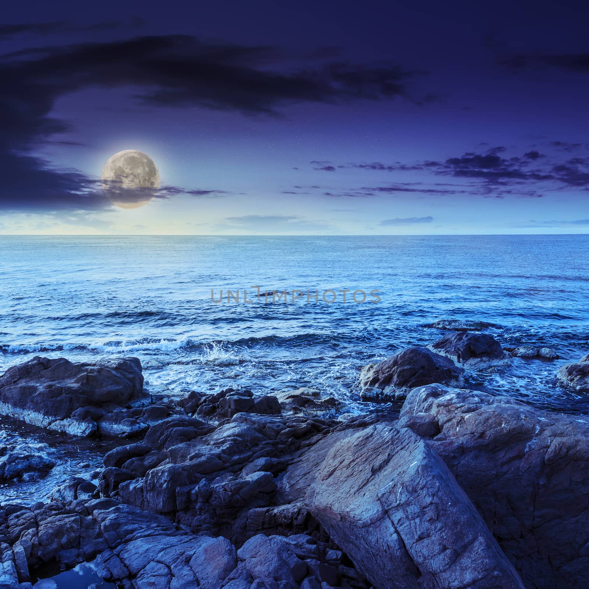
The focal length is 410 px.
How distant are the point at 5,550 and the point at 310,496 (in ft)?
23.1

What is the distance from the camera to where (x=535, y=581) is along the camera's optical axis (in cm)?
850

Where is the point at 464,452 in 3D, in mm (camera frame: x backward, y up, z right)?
(-9898, -3786, 4058)

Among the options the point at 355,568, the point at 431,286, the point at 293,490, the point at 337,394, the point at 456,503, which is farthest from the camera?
the point at 431,286

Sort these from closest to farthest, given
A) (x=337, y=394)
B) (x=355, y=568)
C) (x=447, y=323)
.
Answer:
1. (x=355, y=568)
2. (x=337, y=394)
3. (x=447, y=323)

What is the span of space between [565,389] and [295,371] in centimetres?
1402

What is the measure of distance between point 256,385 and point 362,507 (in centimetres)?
1509

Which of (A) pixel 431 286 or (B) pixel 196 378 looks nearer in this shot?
(B) pixel 196 378

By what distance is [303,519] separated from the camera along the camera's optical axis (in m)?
9.66

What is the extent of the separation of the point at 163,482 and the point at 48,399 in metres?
10.0

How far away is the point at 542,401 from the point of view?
19531 millimetres

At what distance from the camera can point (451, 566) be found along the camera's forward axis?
257 inches

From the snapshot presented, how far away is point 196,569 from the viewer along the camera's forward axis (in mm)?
8125

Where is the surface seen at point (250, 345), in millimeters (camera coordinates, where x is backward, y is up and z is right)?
(-29828, -3644, -3193)

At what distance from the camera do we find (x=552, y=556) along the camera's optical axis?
8.70 meters

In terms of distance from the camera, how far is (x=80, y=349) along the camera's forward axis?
94.5ft

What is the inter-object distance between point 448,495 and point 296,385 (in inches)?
612

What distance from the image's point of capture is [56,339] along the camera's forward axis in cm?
3138

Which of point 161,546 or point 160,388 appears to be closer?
point 161,546

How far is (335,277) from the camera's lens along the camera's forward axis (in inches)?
2689

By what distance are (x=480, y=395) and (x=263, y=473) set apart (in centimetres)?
664

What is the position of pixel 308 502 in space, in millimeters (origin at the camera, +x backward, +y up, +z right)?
(-9289, -4659, 309)

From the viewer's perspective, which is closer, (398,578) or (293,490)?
(398,578)
